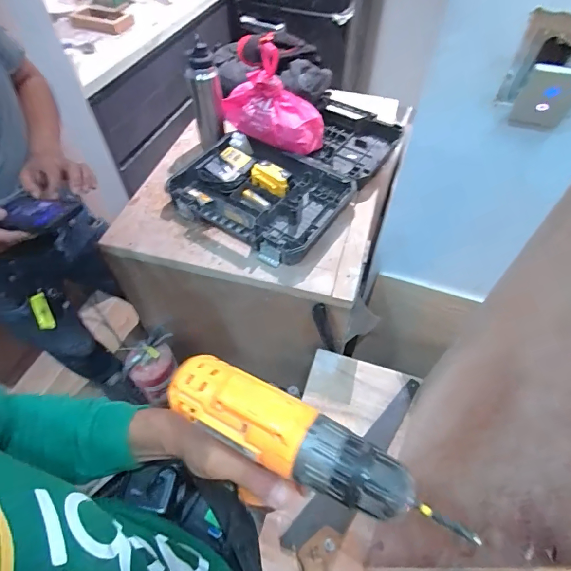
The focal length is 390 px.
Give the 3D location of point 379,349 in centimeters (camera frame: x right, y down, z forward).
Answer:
(31.8, 21.5, 130.1)

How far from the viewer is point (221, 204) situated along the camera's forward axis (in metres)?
0.99

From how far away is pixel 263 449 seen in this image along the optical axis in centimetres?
26.3

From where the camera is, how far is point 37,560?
0.22 meters

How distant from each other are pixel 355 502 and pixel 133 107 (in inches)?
61.47

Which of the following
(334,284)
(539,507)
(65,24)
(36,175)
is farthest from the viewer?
(65,24)

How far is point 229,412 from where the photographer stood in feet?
0.90

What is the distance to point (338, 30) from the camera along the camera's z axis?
66.61 inches

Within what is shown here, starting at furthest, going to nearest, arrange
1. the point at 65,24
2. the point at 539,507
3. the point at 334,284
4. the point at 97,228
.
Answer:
the point at 65,24
the point at 97,228
the point at 334,284
the point at 539,507

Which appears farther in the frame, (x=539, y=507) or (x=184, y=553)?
(x=184, y=553)

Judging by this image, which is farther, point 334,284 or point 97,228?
point 97,228

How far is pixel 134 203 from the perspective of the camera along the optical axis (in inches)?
42.40

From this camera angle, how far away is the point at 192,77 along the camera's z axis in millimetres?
1008

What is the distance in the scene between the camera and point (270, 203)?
1.02 m

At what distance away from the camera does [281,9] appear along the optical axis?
1626 mm

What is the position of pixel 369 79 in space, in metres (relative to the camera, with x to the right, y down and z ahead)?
(0.425, -1.047, 1.917)

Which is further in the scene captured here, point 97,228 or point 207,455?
point 97,228

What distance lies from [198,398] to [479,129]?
0.85 meters

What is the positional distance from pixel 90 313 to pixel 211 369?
5.205 ft

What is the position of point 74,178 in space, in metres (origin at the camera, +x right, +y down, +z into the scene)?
(-0.364, -0.185, 0.670)

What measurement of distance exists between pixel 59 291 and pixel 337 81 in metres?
1.63

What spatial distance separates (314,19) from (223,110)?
2.750 feet

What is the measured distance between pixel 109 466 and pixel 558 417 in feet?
1.29
